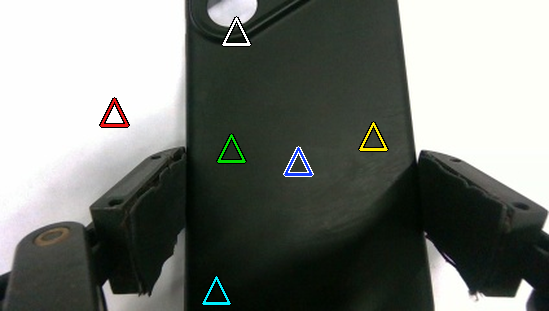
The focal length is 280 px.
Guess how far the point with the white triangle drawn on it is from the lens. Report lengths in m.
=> 0.095 m
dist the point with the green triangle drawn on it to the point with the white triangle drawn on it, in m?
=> 0.040 m
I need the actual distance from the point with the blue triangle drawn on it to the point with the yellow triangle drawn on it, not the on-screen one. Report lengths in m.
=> 0.025 m
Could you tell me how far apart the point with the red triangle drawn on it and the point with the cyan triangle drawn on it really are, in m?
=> 0.073 m
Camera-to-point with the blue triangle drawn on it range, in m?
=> 0.089 m
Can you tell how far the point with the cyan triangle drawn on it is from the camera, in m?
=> 0.085 m
